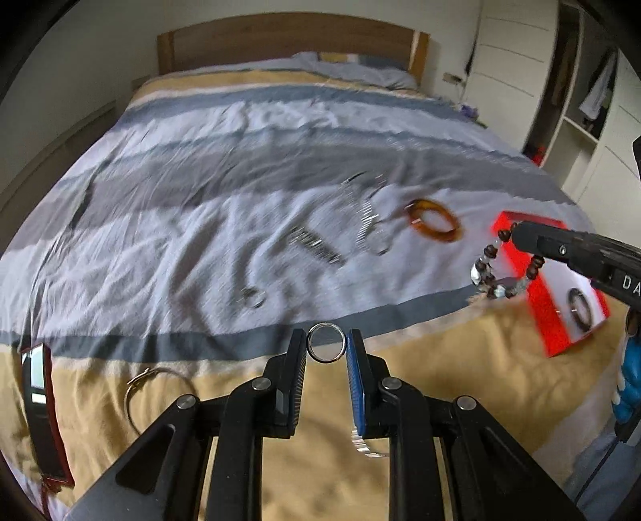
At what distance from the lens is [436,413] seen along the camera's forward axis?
0.07m

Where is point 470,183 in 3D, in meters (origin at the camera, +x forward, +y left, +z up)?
(0.385, -0.271, 0.169)

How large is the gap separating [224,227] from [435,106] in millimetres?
1185

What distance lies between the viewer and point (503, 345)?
180mm

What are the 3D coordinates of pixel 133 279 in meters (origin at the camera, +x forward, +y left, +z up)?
(0.194, 0.195, -0.006)

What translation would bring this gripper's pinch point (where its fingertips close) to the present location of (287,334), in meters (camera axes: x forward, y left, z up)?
(0.057, 0.030, -0.013)

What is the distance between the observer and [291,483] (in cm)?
11.2

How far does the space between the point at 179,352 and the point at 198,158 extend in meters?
0.34

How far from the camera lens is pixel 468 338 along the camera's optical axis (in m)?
0.19

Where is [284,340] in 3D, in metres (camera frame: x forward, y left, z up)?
(0.184, 0.032, -0.052)

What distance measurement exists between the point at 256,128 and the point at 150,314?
0.45 m

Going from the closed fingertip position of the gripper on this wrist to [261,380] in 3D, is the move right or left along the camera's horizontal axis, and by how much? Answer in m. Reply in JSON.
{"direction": "left", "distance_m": 0.023}

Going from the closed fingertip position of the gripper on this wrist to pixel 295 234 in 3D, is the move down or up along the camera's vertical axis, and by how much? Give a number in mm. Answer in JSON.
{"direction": "up", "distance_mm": 75}

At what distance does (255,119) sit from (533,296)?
64.0cm

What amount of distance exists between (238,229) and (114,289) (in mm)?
152

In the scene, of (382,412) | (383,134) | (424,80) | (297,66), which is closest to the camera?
(382,412)

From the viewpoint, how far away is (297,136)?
42.6cm

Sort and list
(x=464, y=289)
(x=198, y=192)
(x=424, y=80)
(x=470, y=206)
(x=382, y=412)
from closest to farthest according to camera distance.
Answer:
(x=382, y=412) → (x=464, y=289) → (x=198, y=192) → (x=470, y=206) → (x=424, y=80)

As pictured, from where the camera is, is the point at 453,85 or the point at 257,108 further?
the point at 453,85

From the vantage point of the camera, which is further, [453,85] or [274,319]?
[453,85]

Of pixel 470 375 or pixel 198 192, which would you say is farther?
pixel 198 192

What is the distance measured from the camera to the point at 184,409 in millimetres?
61

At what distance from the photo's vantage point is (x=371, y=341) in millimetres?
189

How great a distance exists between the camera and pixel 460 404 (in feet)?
0.21

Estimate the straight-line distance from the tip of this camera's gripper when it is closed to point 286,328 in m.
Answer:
0.07

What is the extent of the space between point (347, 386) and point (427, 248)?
0.17 m

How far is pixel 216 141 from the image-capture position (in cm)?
40.5
